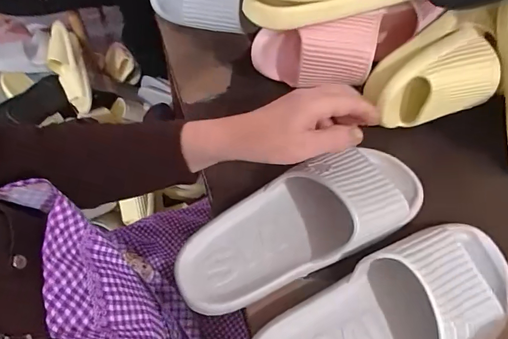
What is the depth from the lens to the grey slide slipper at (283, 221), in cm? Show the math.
Edges: (176, 285), (410, 169)
True size parallel to the image plane ≈ 26.1 cm
Size in pixels = √((410 − 176)² + (285 − 169)²) = 261 px
Focal length ≈ 380 px
Depth = focal length × true size ÷ size in pixels = 380 × 26.1 ÷ 261 = 38.0 cm
